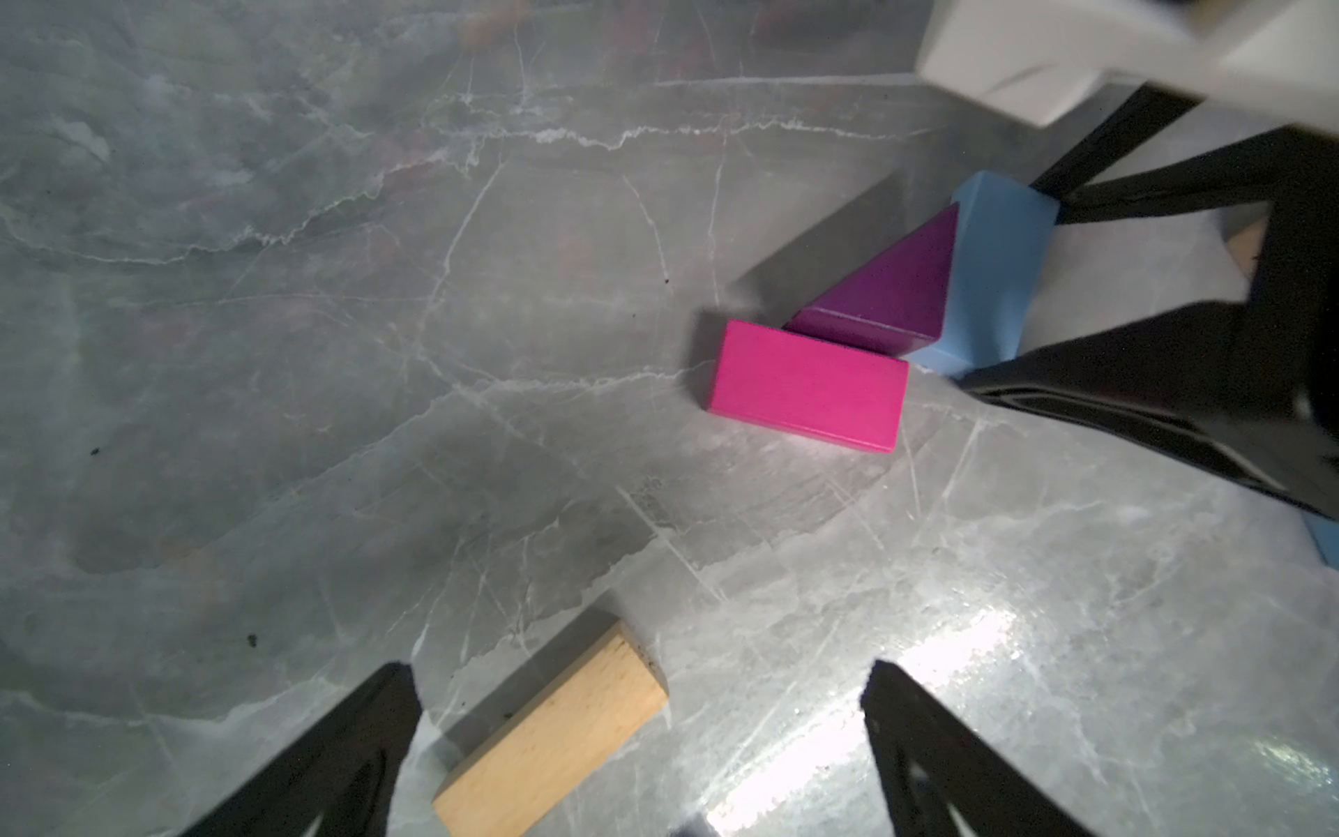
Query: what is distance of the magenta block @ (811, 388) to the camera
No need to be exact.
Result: Estimated at 15 cm.
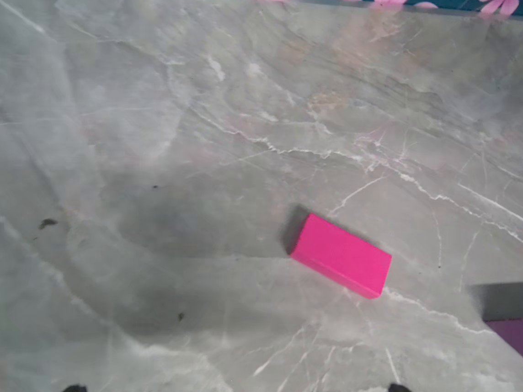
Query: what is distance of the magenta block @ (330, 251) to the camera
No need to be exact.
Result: Estimated at 20 cm.
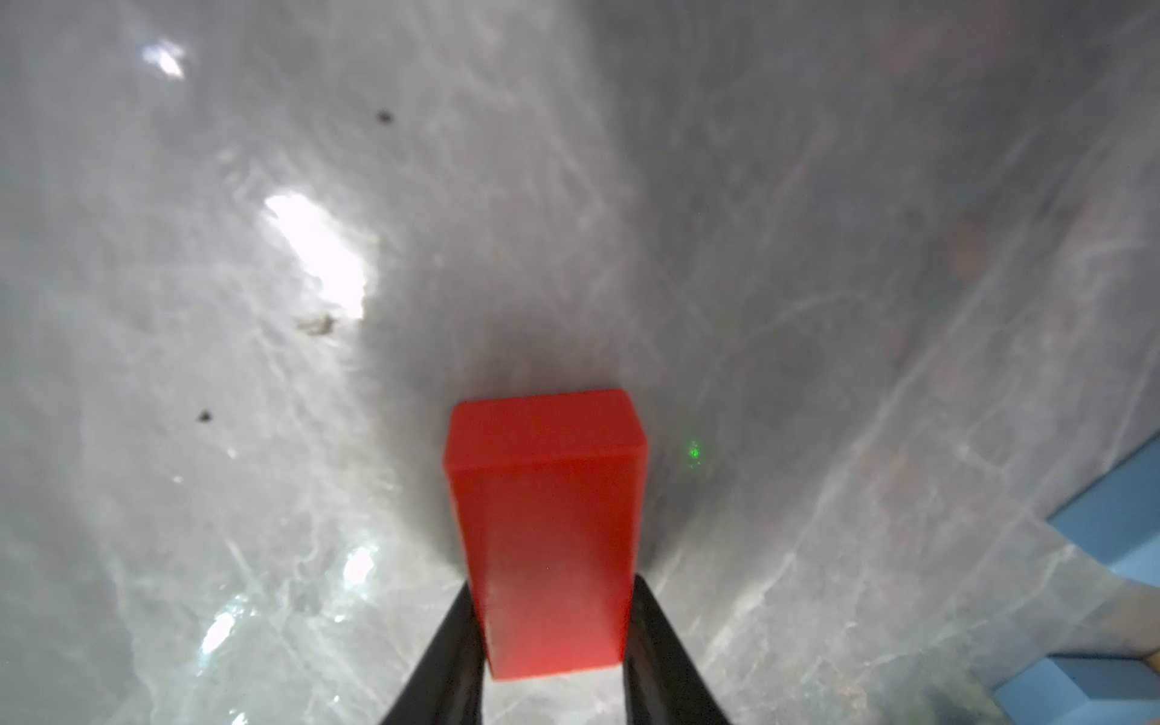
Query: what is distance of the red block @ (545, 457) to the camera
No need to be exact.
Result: Estimated at 6 cm.
